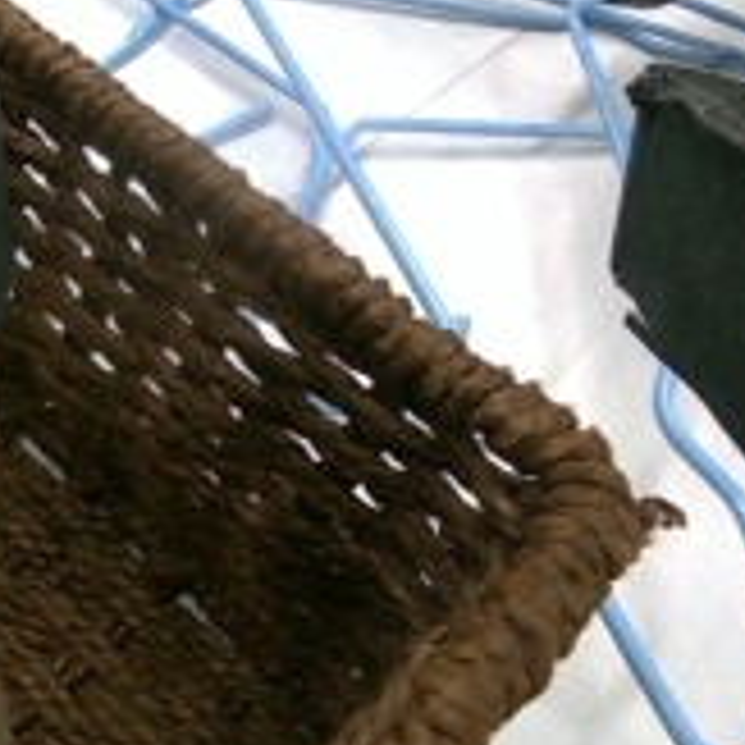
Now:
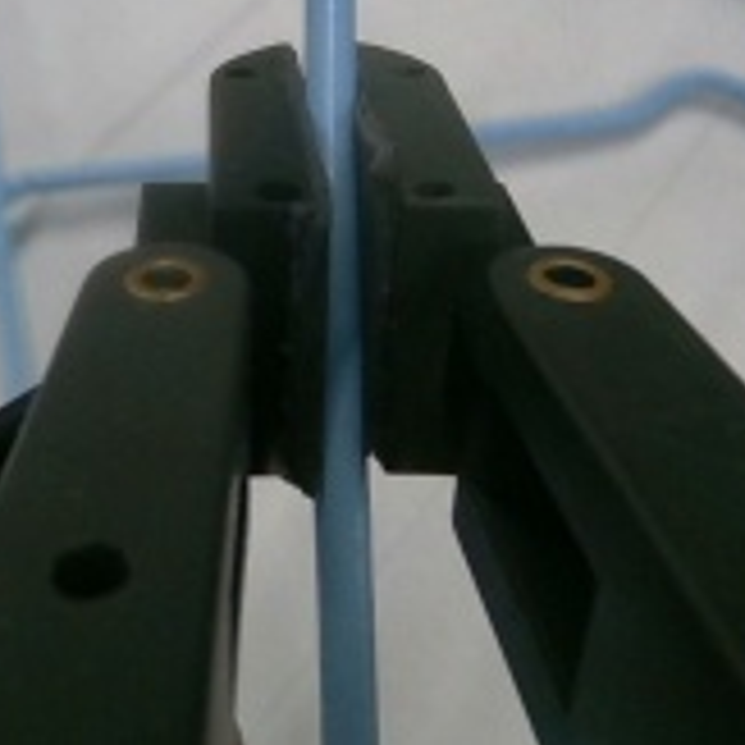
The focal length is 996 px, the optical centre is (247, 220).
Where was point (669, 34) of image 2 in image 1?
hidden
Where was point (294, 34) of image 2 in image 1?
[506, 77]
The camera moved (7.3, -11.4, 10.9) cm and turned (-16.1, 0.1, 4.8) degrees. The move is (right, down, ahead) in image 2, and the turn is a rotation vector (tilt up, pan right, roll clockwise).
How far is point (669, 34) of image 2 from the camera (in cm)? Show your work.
Same point in image 1: hidden, so can't triangulate
Depth by eye ≈ 22.1 cm
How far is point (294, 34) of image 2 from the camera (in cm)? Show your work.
Same point in image 1: (506, 77)
Lens distortion: small
Corrected for the turn = (506, 77) rotated by (16.1, -0.1, -4.8) degrees = (501, -253)
Parallax in y = -253 - 34 = -287 px
Pixels from centre = -253 - 220 = -473 px
Depth = (focal length * move down - pixels from centre * move ahead) / parallax = (996 * (-11.4) - (-473) * 10.9) / (-287) = (-11354.4 - (-5155.7)) / (-287) = -6198.7 / (-287) = 21.6 cm
